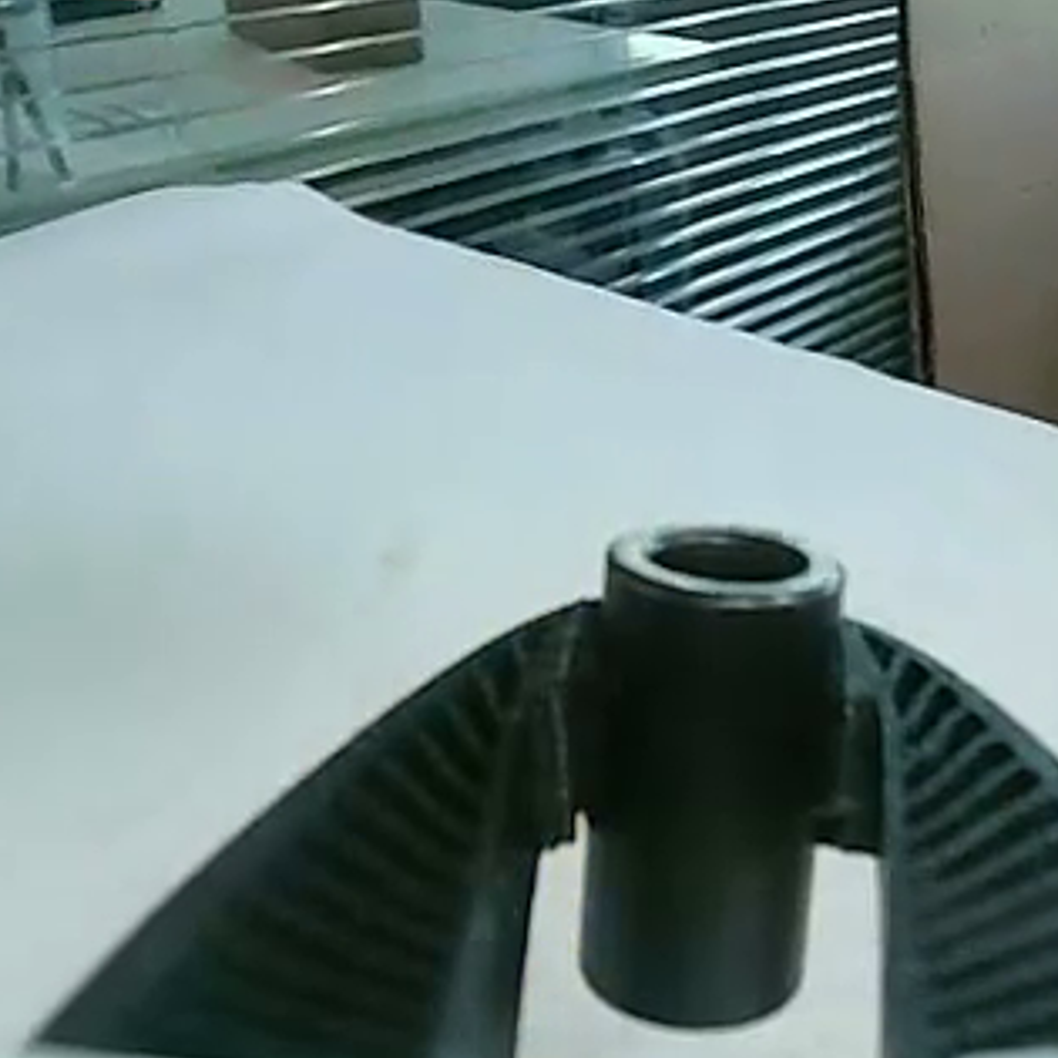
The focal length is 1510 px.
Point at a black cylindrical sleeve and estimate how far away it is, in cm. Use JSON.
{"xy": [710, 770], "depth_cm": 12.4}
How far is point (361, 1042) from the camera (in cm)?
8.3
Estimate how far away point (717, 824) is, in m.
0.12
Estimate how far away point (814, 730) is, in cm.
12.6
